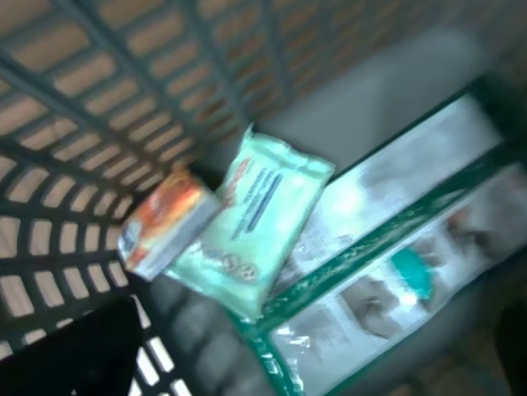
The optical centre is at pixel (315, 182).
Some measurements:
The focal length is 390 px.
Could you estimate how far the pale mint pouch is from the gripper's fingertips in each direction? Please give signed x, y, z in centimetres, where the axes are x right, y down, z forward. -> (-6.4, 2.7, 19.5)
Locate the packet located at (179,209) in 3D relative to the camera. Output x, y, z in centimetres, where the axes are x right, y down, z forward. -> (-9.5, 1.9, 26.8)
